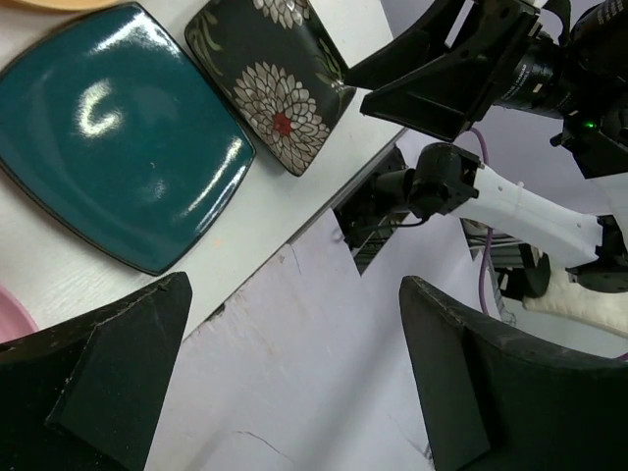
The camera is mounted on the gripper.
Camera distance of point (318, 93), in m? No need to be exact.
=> 0.49 m.
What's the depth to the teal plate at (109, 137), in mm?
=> 308 mm.
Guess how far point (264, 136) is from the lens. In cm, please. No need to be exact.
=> 42 cm.
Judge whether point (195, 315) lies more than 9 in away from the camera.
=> Yes.
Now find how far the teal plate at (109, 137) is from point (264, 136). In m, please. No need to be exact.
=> 0.16 m.
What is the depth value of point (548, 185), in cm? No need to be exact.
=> 74 cm.
